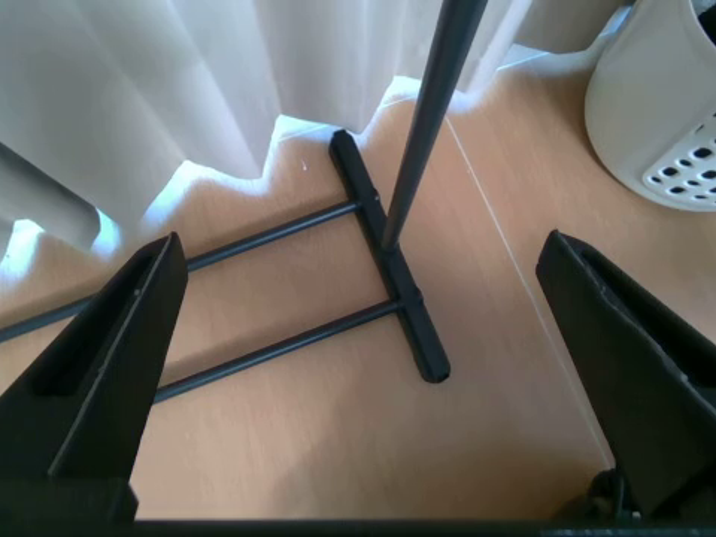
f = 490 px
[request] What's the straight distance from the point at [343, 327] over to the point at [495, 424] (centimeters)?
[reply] 25.5 cm
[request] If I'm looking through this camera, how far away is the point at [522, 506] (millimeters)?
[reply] 676 mm
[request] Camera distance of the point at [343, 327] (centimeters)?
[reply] 71.3 cm
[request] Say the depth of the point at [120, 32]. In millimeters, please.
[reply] 447 mm
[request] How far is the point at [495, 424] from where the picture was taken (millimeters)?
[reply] 702 mm
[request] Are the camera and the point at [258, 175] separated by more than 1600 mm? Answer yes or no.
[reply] No
